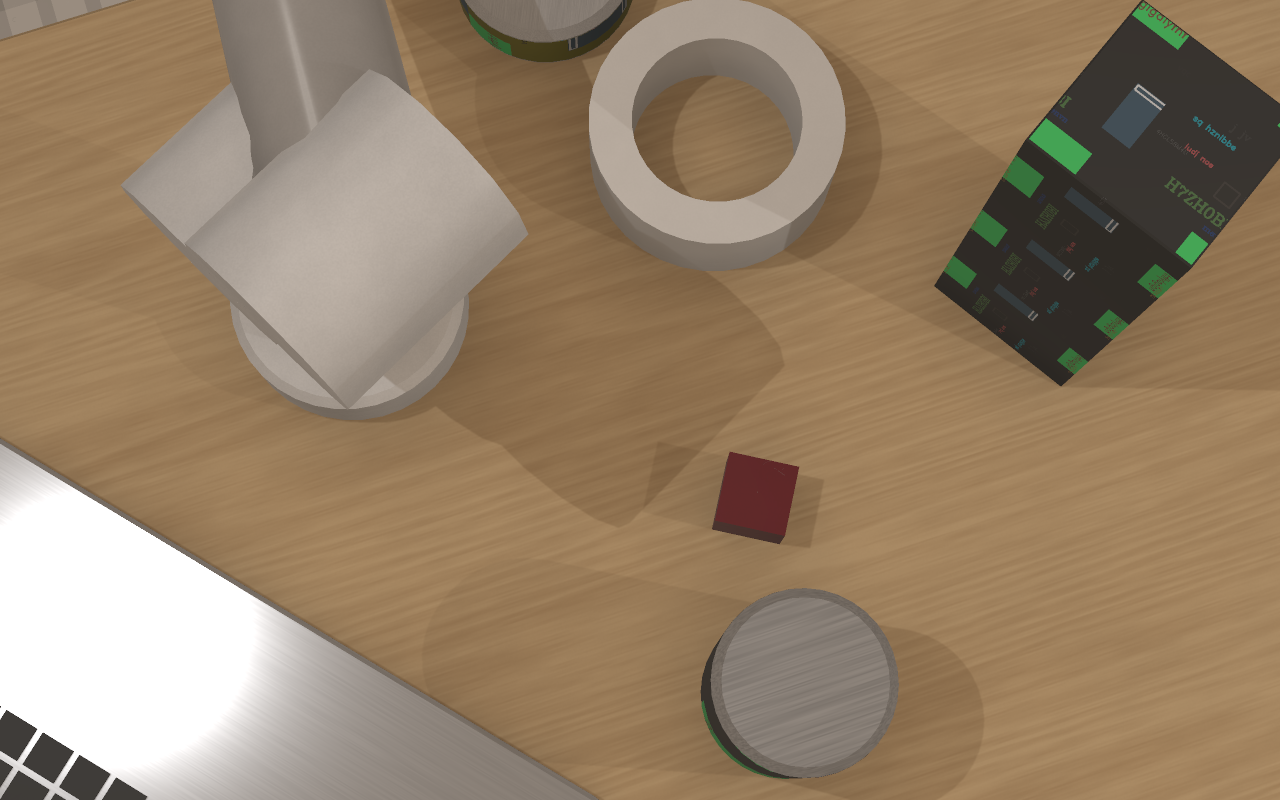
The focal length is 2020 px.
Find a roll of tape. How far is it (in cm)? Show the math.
Location: (740, 56)
Opposite edges: (589, 135), (844, 135)
Size in pixels = 844 − 589 = 255 px
Real size ≈ 11.3 cm
Depth = focal length × real size ÷ size in pixels = 2020 × 11.3 ÷ 255 = 89.5 cm
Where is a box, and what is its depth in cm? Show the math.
Location: (1114, 195)
Opposite edges: (1031, 134), (1193, 264)
Size in pixels = √((1193 − 1031)² + (264 − 134)²) = 208 px
Real size ≈ 7.3 cm
Depth = focal length × real size ÷ size in pixels = 2020 × 7.3 ÷ 208 = 70.9 cm
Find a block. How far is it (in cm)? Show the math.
Location: (755, 498)
Opposite edges: (747, 536), (764, 459)
Size in pixels = √((764 − 747)² + (536 − 459)²) = 79 px
Real size ≈ 3.5 cm
Depth = focal length × real size ÷ size in pixels = 2020 × 3.5 ÷ 79 = 89.5 cm
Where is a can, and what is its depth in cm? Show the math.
Location: (800, 685)
Opposite edges: (701, 683), (898, 683)
Size in pixels = 898 − 701 = 197 px
Real size ≈ 7.8 cm
Depth = focal length × real size ÷ size in pixels = 2020 × 7.8 ÷ 197 = 80.0 cm
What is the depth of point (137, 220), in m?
0.936
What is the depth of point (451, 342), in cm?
89.5
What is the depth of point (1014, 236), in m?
0.808
